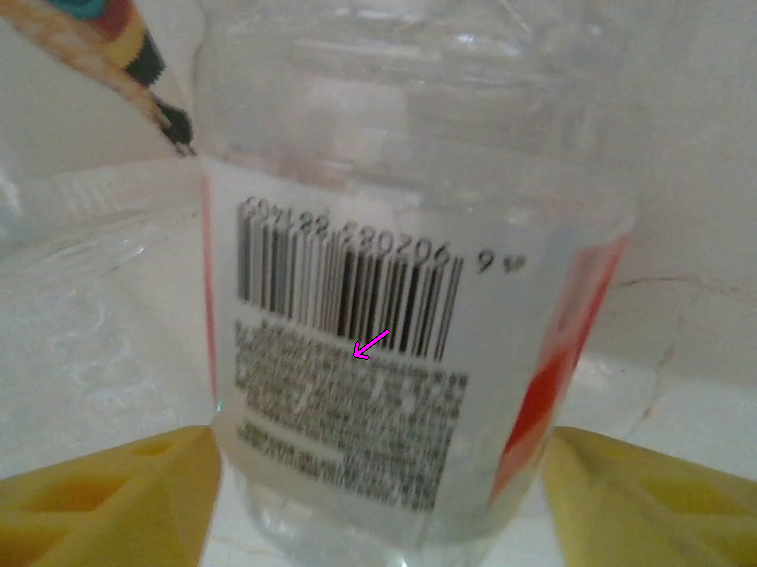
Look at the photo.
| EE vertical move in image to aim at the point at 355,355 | up |
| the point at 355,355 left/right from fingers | left by 0.4 centimeters |
